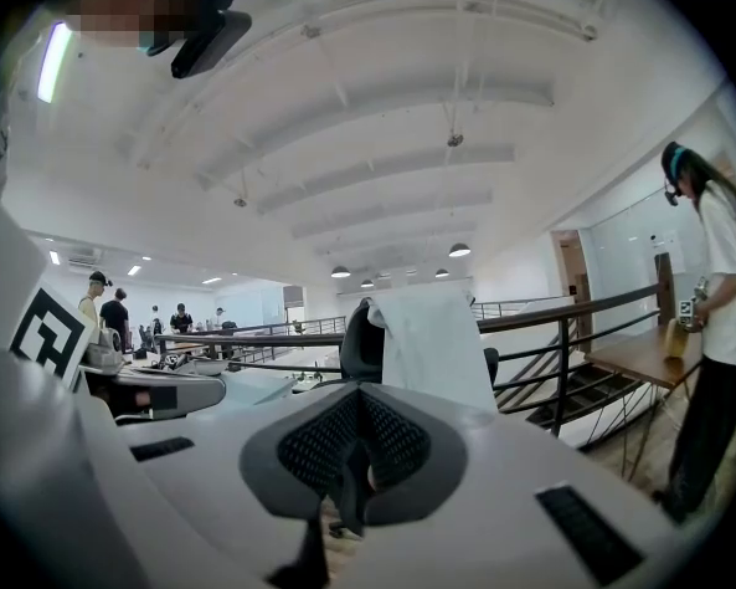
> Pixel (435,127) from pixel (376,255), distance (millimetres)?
4741
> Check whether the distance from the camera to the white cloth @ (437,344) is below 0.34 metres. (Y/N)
Y.
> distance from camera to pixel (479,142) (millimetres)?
2582
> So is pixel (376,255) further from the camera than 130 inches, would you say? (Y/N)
Y.
